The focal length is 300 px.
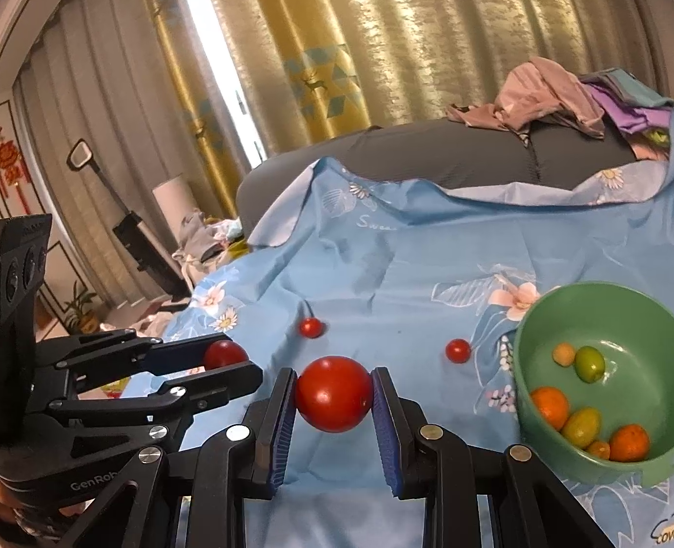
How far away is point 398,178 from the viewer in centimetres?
61.1

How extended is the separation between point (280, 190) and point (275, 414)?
70.0cm

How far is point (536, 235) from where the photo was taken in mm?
450

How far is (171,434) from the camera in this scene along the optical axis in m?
0.086

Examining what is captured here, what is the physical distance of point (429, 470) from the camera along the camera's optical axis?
0.063 metres

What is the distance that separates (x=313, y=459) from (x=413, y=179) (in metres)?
0.520

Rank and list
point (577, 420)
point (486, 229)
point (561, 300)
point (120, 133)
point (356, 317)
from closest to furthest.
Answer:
1. point (577, 420)
2. point (561, 300)
3. point (356, 317)
4. point (486, 229)
5. point (120, 133)

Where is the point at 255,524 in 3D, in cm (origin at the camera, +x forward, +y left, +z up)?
(18.8, 7.1, -21.6)

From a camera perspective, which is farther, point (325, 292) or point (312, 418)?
point (325, 292)

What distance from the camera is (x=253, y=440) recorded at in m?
0.072

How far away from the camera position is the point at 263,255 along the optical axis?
0.700 metres

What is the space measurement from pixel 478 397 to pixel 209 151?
1288 mm

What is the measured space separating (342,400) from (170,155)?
4.776ft

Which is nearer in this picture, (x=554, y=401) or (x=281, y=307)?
(x=554, y=401)

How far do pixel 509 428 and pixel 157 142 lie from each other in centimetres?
155.7

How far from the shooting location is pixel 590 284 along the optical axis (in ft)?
0.755

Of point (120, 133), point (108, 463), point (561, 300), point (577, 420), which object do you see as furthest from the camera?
point (120, 133)

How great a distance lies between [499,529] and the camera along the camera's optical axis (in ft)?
0.149

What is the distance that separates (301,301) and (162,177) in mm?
1225

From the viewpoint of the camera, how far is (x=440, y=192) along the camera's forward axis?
0.575 meters

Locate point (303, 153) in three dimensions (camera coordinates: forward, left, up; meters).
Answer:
(0.745, 0.087, 0.318)

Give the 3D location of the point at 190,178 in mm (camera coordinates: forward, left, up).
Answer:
(1234, 674, 455)

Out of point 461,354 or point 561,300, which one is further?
point 461,354
